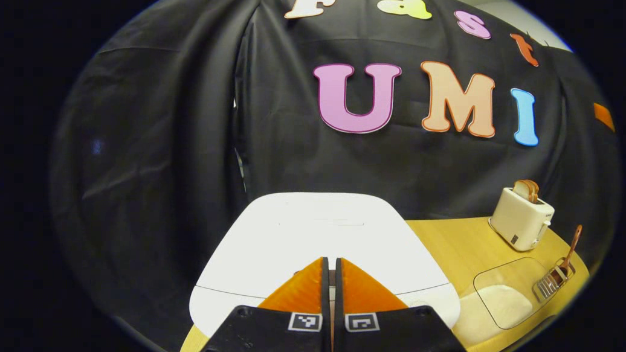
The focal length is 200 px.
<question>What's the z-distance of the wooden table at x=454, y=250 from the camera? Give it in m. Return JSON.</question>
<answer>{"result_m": 0.384}</answer>
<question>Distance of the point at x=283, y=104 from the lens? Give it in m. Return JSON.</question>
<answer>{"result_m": 0.603}</answer>
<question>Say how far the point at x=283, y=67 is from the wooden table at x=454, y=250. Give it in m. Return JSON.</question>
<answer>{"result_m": 0.859}</answer>
